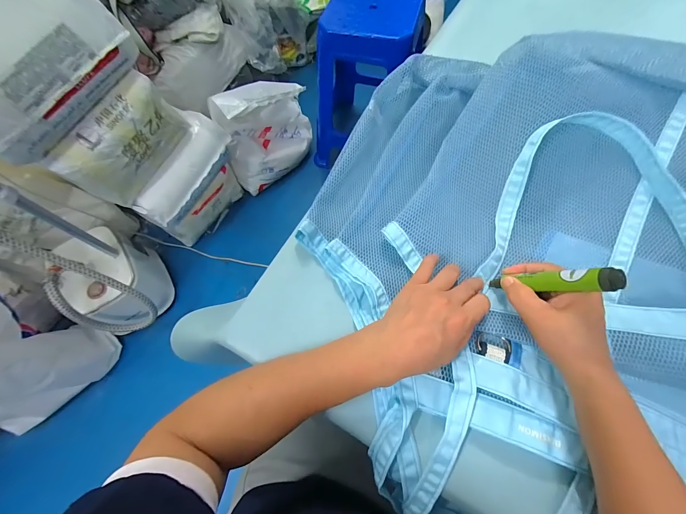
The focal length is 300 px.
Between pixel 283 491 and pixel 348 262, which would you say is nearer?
pixel 348 262

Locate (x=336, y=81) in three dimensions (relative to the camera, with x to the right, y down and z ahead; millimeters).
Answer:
(-29, -724, 1236)

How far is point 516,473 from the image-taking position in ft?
0.906

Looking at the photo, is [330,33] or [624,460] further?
[330,33]

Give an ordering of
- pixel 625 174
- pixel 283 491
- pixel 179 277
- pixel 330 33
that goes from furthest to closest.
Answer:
pixel 179 277 > pixel 330 33 > pixel 283 491 > pixel 625 174

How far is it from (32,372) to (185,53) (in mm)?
967

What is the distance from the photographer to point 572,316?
25.4 cm

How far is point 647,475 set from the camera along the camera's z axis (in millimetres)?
218

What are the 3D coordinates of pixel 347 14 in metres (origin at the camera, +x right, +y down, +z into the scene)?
(0.014, -0.726, 0.894)

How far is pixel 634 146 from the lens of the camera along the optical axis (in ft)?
1.071

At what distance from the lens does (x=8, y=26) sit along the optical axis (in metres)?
0.554

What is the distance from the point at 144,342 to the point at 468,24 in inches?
48.56

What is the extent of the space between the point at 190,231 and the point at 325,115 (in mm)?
664

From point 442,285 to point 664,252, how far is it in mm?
248

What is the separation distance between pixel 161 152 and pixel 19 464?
3.222ft

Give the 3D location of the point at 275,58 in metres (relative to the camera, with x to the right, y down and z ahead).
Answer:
(-0.268, -0.787, 1.189)

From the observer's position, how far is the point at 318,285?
1.172 feet

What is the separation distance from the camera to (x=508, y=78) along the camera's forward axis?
1.198ft

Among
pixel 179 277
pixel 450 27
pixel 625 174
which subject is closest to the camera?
pixel 625 174

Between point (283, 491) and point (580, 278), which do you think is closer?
point (580, 278)

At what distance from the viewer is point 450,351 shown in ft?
0.875

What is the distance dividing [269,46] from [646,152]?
1274mm

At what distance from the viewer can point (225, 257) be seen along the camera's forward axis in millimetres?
1199
